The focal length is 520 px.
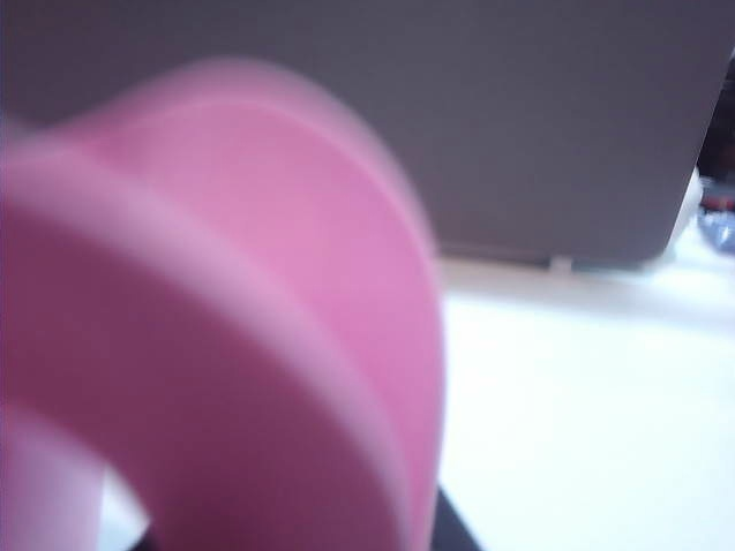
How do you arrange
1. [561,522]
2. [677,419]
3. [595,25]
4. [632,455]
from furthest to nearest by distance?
1. [595,25]
2. [677,419]
3. [632,455]
4. [561,522]

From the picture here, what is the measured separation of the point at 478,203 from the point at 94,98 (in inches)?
17.05

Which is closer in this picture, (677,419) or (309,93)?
(677,419)

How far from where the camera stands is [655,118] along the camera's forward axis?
52.0 centimetres

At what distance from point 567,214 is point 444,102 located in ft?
0.607

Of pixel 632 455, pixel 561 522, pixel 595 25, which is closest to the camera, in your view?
pixel 561 522

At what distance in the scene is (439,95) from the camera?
532 mm

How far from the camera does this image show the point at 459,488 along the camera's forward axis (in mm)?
287

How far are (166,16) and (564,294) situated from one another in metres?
0.494

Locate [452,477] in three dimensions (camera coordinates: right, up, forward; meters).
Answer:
(0.048, -0.113, 0.293)

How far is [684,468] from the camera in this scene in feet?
1.046

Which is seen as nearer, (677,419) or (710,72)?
(677,419)

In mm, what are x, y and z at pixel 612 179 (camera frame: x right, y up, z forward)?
(259, 102, 555)

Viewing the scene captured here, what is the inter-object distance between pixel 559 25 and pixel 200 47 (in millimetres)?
352

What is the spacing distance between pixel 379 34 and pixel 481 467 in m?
0.408

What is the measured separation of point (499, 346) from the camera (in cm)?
43.6

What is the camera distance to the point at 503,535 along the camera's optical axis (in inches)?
10.27

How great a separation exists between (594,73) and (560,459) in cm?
37.6

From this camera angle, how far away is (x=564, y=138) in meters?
0.540

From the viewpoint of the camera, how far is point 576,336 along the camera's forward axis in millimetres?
468

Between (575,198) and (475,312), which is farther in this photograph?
(575,198)

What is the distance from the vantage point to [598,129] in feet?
1.744

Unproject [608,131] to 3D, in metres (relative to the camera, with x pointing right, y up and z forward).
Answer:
(0.245, 0.146, 0.532)
